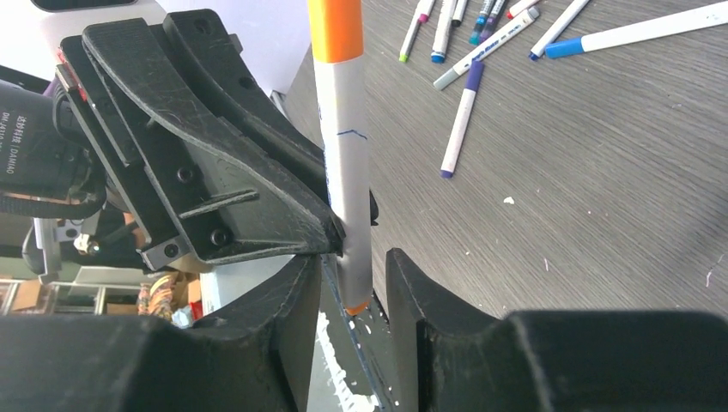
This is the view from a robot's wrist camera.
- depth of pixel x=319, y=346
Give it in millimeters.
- 521 mm
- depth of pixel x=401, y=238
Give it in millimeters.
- 432 mm
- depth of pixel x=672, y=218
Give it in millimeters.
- 233 mm
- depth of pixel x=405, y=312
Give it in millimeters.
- 81 mm
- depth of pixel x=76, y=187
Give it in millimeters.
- 202 mm
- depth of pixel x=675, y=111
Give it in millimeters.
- 242 mm
